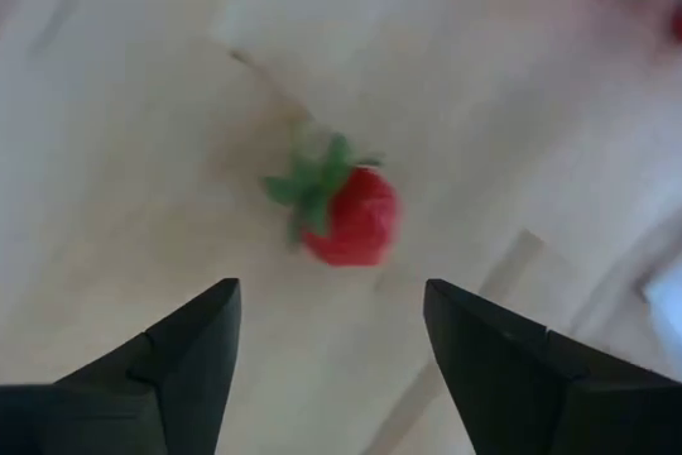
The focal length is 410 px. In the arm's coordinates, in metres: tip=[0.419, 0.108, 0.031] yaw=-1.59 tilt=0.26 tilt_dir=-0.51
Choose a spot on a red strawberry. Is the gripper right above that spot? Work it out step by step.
Red strawberry: at (341, 218)
Going straight down, the gripper lands at: (322, 265)
Error right in the picture ~ 0.004 m
Error up in the picture ~ 0.018 m
Picture right, in the arm's axes = (cos(yaw), sin(yaw)) = (cos(-1.59), sin(-1.59)) = (-0.019, -1.000)
Picture up, in the arm's axes = (-sin(yaw), cos(yaw)) = (1.000, -0.019)
Move = error right * picture right + error up * picture up = 0.004 * (-0.019, -1.000) + 0.018 * (1.000, -0.019) = (0.018, -0.004) m
Target = tip + move = (0.419, 0.108) + (0.018, -0.004) = (0.437, 0.104) m
Distance to move = sqrt(0.018**2 + (-0.004)**2) = 0.018 m
Lined up (within 0.02 m)? 0.018 < 0.02, so yes
